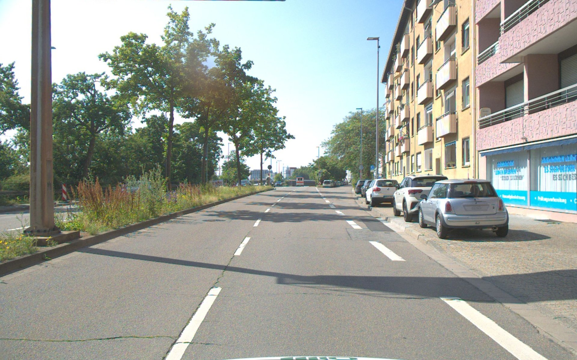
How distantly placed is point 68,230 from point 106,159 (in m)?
41.3

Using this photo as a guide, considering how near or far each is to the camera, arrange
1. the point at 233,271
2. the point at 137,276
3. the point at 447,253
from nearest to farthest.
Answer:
the point at 137,276 < the point at 233,271 < the point at 447,253

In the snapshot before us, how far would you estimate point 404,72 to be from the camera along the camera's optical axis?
136ft

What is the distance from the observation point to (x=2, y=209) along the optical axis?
86.0 ft

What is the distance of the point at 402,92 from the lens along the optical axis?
46.5 metres

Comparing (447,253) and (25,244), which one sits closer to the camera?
(25,244)

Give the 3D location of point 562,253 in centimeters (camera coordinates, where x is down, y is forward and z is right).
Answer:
(142, 945, 524)

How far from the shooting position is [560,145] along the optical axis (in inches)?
616

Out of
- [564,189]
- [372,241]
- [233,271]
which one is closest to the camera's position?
[233,271]

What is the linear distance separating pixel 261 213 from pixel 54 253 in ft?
43.2

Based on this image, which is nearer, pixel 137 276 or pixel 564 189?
pixel 137 276

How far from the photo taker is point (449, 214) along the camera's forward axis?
11942 mm

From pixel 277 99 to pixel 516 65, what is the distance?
3054 centimetres

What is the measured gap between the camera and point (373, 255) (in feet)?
32.6

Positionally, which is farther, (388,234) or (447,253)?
(388,234)

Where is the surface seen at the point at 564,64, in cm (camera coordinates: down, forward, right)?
(-382, 1714, 960)

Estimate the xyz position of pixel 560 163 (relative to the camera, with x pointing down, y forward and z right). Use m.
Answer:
(-0.41, 15.80, 8.69)

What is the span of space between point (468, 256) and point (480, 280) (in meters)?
2.40

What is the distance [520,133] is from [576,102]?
368 cm

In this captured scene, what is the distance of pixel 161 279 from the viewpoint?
7363mm

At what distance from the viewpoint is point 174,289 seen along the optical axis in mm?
6770

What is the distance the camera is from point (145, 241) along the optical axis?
1156 centimetres

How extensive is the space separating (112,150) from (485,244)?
1739 inches
